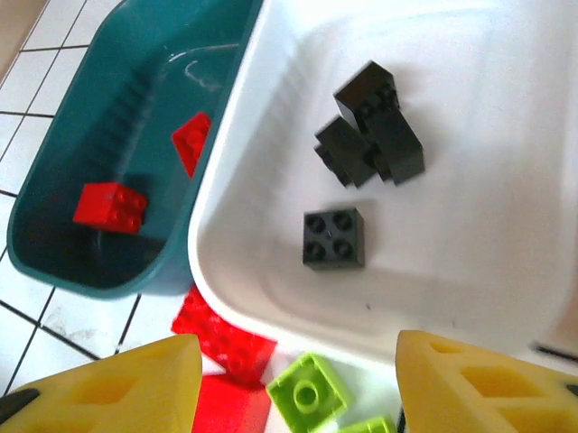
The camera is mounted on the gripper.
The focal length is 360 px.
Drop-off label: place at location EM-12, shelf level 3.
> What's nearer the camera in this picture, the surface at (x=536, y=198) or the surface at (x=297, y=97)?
The surface at (x=536, y=198) is closest.
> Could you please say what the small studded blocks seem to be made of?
They seem to be made of plastic.
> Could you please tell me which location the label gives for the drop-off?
Location EM-12.
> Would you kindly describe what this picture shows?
It shows toy bricks in and around two open containers on a tiled surface, with a gripper's yellow fingers at the bottom edge.
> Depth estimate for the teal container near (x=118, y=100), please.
Roughly 31.5 cm.
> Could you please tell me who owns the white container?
I'm afraid I can't tell who owns it from the photo.
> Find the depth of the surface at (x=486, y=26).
22.3 cm or so.
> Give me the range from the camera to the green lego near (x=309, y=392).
18.1 cm or so.
